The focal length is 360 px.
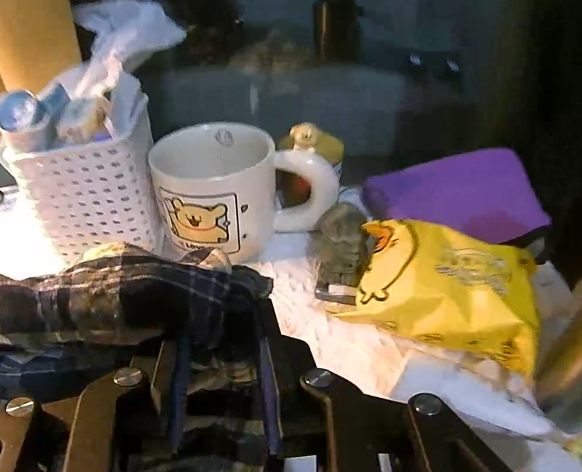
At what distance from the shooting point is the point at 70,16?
21.0 cm

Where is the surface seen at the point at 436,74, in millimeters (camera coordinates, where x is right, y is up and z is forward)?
(205, 209, 425)

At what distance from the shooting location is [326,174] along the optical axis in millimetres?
269

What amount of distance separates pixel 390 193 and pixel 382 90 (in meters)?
0.181

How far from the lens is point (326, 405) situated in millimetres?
73

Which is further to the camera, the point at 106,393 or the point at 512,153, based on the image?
the point at 512,153

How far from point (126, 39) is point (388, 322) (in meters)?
0.274

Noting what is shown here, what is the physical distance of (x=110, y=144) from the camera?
0.650 ft

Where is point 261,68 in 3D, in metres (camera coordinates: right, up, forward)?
(-0.027, 0.183, 0.364)

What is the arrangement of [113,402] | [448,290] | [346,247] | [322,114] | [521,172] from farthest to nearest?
[322,114] > [521,172] > [346,247] > [448,290] > [113,402]

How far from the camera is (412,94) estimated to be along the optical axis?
0.432 meters

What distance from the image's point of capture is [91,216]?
22.8 cm

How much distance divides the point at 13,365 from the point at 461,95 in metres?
0.562

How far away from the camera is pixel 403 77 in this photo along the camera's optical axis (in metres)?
0.415

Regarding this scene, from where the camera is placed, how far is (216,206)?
0.242 metres

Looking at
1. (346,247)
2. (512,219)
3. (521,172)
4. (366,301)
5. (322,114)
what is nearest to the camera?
(366,301)

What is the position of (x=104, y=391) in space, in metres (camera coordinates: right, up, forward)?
(-0.040, -0.036, 0.067)

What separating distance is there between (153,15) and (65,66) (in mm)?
89

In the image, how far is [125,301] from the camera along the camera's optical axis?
0.093 metres

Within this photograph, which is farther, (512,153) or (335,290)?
(512,153)

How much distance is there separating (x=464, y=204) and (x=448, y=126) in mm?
233

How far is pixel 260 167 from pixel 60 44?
0.198m

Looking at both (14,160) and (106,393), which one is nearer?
(106,393)
